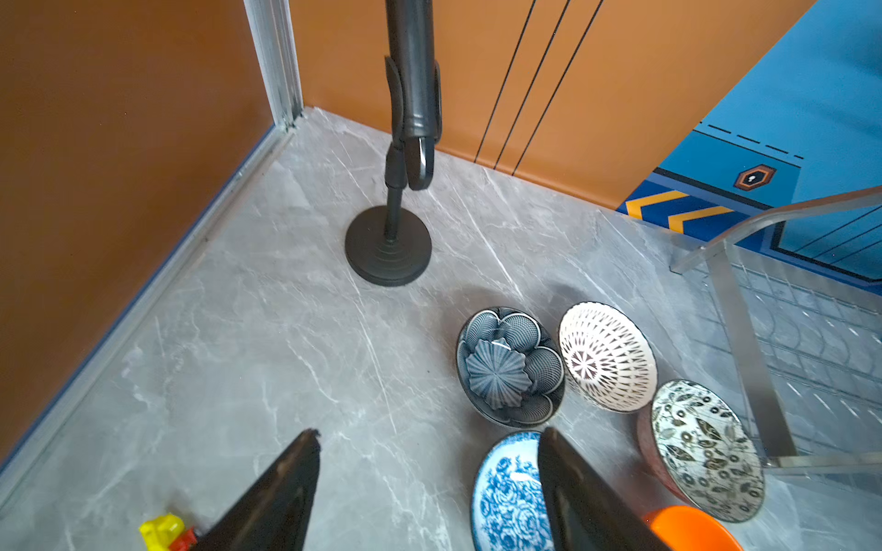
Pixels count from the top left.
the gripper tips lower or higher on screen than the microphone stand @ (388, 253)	lower
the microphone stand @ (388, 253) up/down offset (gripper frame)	down 3 inches
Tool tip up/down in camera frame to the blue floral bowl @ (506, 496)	down
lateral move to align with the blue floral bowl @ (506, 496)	right 3 inches
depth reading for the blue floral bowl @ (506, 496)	11 inches
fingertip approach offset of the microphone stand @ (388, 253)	11 inches
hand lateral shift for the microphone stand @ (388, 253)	left 2 inches
